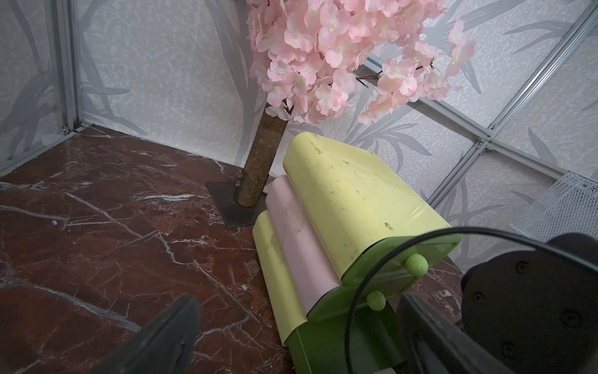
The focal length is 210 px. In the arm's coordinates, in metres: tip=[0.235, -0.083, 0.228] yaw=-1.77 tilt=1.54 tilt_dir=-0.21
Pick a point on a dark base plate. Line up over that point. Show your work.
Dark base plate: at (239, 216)
Going straight down, the gripper lands: below the image
Gap right in the image ≈ -0.041 m
Gap up in the image ≈ 0.309 m
Image right, in the arm's axes = (cos(yaw), sin(yaw)) = (cos(-1.77), sin(-1.77)) = (-0.198, -0.980)
Image up, in the arm's axes = (-sin(yaw), cos(yaw)) = (0.980, -0.198)
Move = gap right * image right + gap up * image up = -0.041 * (-0.198, -0.980) + 0.309 * (0.980, -0.198) = (0.311, -0.021) m
Target = tip + move = (0.235, -0.083) + (0.311, -0.021) = (0.546, -0.104) m
Length of the move = sqrt(0.311^2 + (-0.021)^2) = 0.312 m
Lined up already (within 0.02 m)? 0.312 >= 0.02, so no
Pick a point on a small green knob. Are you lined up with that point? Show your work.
Small green knob: at (416, 264)
Going straight down, the gripper lands: below the image
Gap right in the image ≈ 0.161 m
Gap up in the image ≈ 0.108 m
Image right, in the arm's axes = (cos(yaw), sin(yaw)) = (cos(-1.77), sin(-1.77)) = (-0.198, -0.980)
Image up, in the arm's axes = (-sin(yaw), cos(yaw)) = (0.980, -0.198)
Move = gap right * image right + gap up * image up = 0.161 * (-0.198, -0.980) + 0.108 * (0.980, -0.198) = (0.074, -0.179) m
Target = tip + move = (0.235, -0.083) + (0.074, -0.179) = (0.309, -0.262) m
Length of the move = sqrt(0.074^2 + (-0.179)^2) = 0.194 m
Lined up (within 0.02 m)? 0.194 >= 0.02, so no
